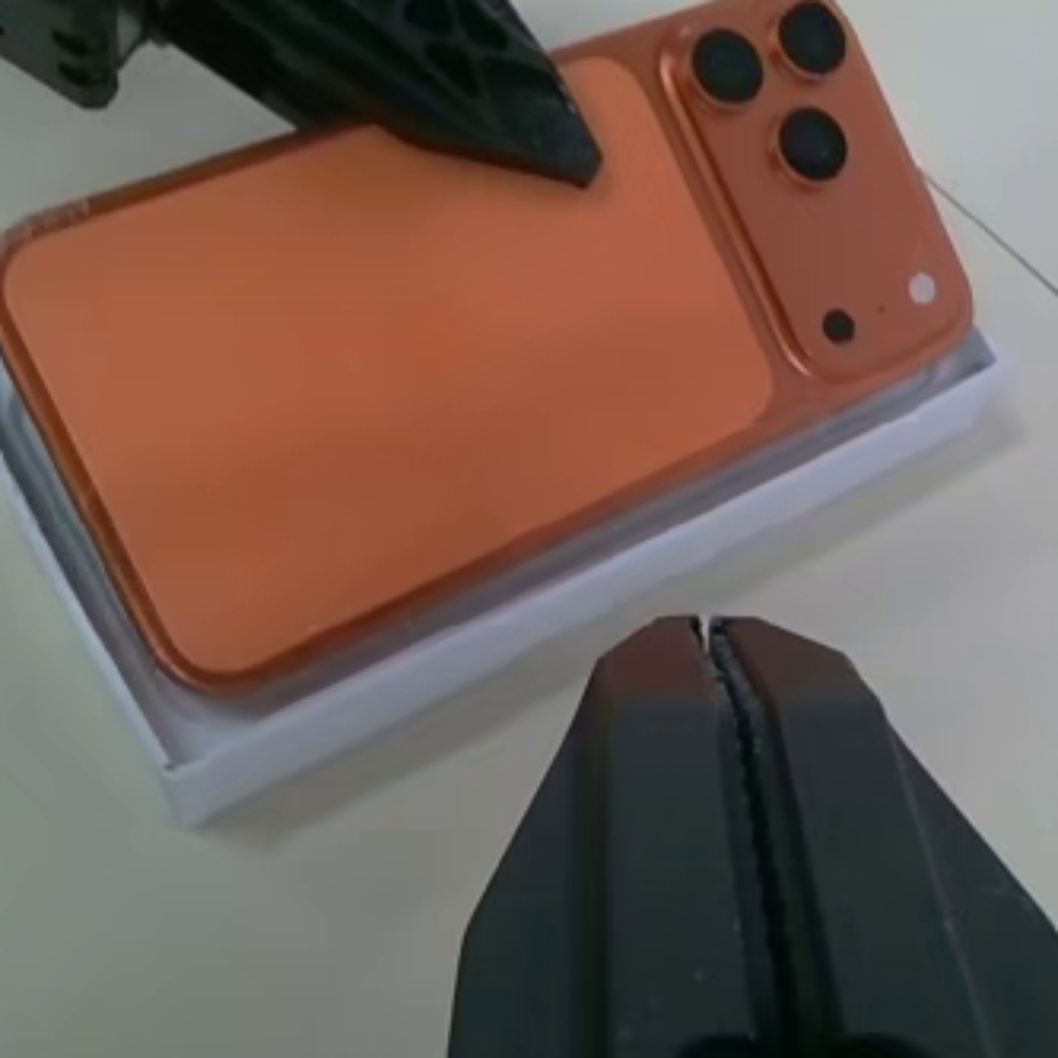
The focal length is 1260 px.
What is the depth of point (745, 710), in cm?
7.9
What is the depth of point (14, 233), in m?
0.18
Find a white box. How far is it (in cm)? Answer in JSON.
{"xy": [214, 751], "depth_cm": 18.3}
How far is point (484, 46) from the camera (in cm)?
18.8
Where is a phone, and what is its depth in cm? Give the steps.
Pixel: (335, 370)
Edge pixels: (406, 145), (583, 528)
Apparent span = √((583 - 406)² + (528 - 145)²) = 422 px
True span ≈ 6.6 cm
Depth = focal length × true span / apparent span = 1260 × 6.6 / 422 = 19.7 cm
